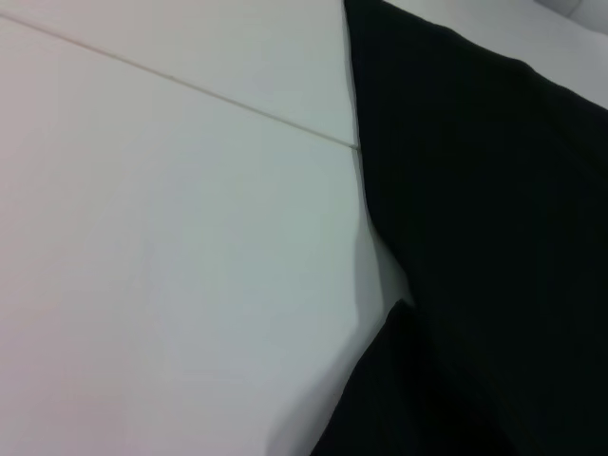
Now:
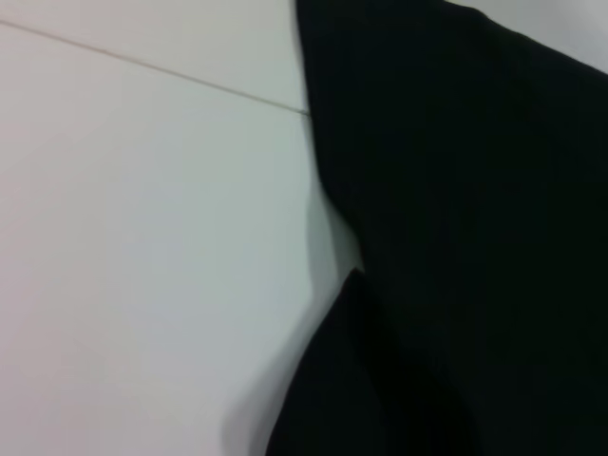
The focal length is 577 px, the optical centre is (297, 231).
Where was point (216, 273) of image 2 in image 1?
[266, 291]
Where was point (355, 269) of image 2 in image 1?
[402, 300]
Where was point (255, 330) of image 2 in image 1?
[301, 350]
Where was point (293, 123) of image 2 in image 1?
[343, 157]
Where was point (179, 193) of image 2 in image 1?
[234, 213]
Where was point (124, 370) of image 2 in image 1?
[177, 375]
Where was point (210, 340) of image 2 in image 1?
[258, 355]
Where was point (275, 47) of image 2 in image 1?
[329, 84]
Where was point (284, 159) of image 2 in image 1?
[334, 189]
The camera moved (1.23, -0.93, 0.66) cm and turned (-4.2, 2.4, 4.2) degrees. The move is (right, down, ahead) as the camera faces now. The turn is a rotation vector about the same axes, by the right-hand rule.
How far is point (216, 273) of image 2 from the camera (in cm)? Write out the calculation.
In image 1: (266, 291)
Lens distortion: small
With the camera's turn undone = (266, 291) rotated by (4.2, -2.4, -4.2) degrees = (245, 252)
Shift in x = 245 - 216 = 29 px
Pixels from centre = 245 - 297 = -52 px
Depth = (focal length · move right - pixels from centre · move ahead) / shift = (577 · 1.23 - (-52) · 0.66) / 29 = (709.71 - (-34.32)) / 29 = 744.03 / 29 = 25.7 cm
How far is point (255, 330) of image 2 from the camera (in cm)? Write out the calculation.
In image 1: (301, 350)
Lens distortion: small
With the camera's turn undone = (301, 350) rotated by (4.2, -2.4, -4.2) degrees = (284, 307)
Shift in x = 284 - 255 = 29 px
Pixels from centre = 284 - 297 = -13 px
Depth = (focal length · move right - pixels from centre · move ahead) / shift = (577 · 1.23 - (-13) · 0.66) / 29 = (709.71 - (-8.58)) / 29 = 718.29 / 29 = 24.8 cm
